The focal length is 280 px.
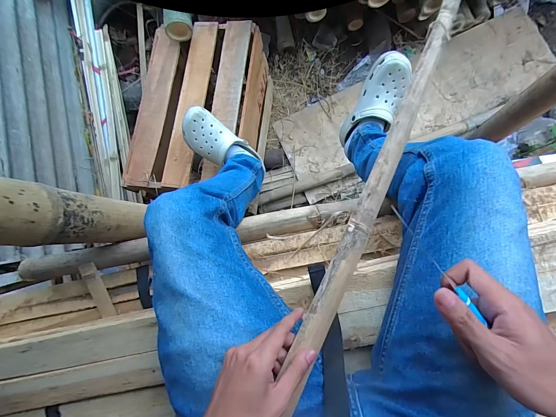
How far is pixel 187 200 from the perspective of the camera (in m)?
0.381

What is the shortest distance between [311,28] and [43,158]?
4.071 ft

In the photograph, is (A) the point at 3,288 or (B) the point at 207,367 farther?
(A) the point at 3,288

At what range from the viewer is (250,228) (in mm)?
492

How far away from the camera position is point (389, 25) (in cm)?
115.9

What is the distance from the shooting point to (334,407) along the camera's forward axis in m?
0.285

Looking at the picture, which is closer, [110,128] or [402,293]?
[402,293]

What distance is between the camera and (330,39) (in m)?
1.267

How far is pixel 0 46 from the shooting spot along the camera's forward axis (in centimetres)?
103.7

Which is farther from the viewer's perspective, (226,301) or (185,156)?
(185,156)

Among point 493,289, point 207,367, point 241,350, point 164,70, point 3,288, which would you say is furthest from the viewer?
point 3,288

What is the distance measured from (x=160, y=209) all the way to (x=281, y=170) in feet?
2.874

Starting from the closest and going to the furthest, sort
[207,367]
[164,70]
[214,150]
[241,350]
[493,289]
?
[493,289], [241,350], [207,367], [214,150], [164,70]

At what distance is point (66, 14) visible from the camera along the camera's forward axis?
126.3 centimetres

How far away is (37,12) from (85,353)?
59.15 inches

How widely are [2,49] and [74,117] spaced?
0.979 feet

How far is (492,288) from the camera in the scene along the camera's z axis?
0.226 metres

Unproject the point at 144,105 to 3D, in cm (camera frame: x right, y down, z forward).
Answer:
(-44.4, -34.3, 91.8)

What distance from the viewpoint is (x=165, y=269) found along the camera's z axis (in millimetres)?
333

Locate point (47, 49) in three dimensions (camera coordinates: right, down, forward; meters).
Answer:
(-0.991, -0.681, 1.187)

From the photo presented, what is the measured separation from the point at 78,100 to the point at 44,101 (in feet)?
0.471

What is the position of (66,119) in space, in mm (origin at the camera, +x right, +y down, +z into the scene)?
(-906, -382, 1185)

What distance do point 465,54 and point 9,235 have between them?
5.047 feet
